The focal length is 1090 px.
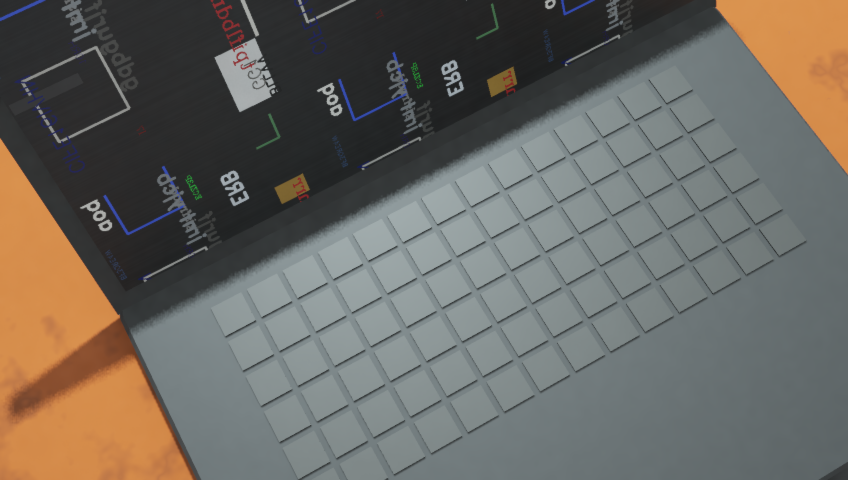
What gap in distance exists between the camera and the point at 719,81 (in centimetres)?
55.4

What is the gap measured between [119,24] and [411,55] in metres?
0.14

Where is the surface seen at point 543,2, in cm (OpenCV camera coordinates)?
(5.7, -11.4, 52.1)

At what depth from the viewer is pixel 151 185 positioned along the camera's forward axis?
0.48 meters

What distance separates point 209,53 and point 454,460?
0.680 feet

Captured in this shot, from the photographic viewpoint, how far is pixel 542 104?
0.55m

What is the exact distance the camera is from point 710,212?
52.7 centimetres

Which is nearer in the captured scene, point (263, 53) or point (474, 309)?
point (263, 53)

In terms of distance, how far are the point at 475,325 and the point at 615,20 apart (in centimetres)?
17.1

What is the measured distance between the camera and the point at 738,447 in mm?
486

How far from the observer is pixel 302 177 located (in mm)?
517

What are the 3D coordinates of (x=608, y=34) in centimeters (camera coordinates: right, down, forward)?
(9.3, -10.4, 55.0)

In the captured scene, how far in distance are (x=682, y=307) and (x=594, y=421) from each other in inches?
2.72

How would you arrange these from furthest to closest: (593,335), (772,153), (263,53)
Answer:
(772,153) → (593,335) → (263,53)

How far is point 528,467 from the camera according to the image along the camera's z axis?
1.589ft

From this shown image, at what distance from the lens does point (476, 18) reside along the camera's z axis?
0.51 m

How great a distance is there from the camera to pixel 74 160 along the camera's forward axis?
0.46 metres

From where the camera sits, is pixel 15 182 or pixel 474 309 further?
pixel 15 182

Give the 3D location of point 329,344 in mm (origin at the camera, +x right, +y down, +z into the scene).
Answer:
(-44, 49, 506)

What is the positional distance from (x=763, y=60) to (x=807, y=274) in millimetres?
124

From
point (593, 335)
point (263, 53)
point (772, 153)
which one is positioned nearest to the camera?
point (263, 53)

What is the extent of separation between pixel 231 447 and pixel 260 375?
35 mm
